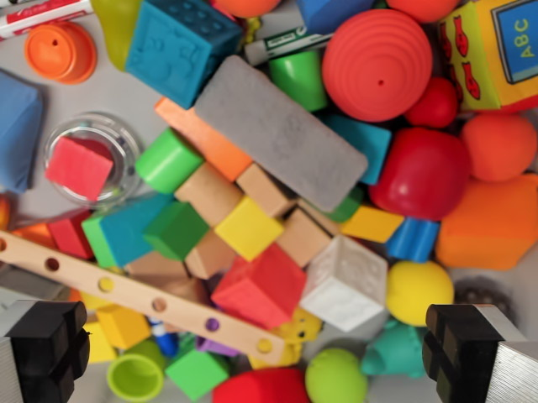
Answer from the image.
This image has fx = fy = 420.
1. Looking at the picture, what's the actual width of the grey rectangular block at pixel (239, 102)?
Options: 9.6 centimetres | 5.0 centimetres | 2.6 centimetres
5.0 centimetres
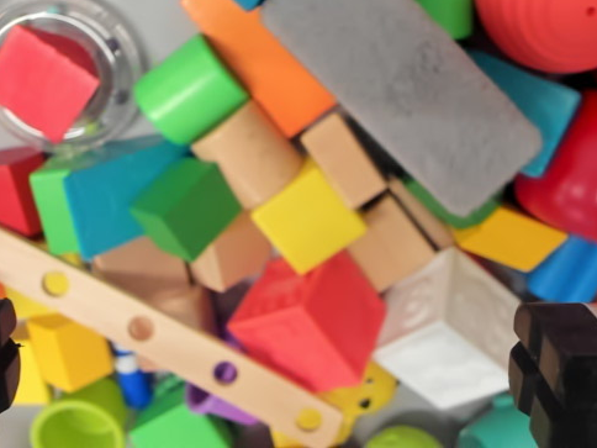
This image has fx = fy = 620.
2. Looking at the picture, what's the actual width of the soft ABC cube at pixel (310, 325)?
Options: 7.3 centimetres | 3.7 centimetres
7.3 centimetres
